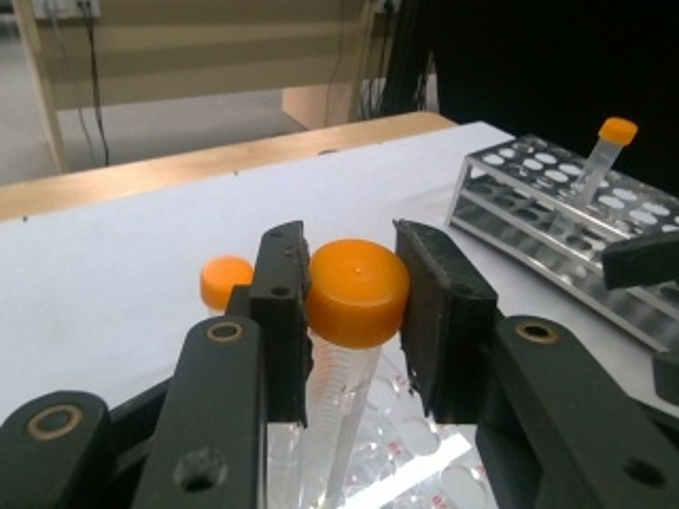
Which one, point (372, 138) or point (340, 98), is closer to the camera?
point (372, 138)

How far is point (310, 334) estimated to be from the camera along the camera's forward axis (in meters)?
0.096

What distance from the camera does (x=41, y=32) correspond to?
1.222 m

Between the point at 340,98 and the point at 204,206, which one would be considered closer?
the point at 204,206

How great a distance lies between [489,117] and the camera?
56.70 inches

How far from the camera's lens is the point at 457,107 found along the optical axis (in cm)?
154.9

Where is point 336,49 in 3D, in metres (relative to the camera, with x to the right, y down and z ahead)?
(-0.016, -0.772, 1.739)

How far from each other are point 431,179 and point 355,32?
1.431 meters

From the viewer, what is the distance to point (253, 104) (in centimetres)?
246.6

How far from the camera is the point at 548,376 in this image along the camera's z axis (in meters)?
0.065

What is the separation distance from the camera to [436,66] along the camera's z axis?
1.586 meters

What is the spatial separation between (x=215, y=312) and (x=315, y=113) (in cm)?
204.1

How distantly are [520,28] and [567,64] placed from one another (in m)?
0.178

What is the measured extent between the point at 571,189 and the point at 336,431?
1.114ft

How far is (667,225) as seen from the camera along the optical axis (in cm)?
35.1

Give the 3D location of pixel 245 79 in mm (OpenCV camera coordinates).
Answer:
(-340, -626, 1623)

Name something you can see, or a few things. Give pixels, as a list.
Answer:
- clear plastic graduated tube [359, 291]

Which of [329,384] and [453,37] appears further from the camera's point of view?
[453,37]
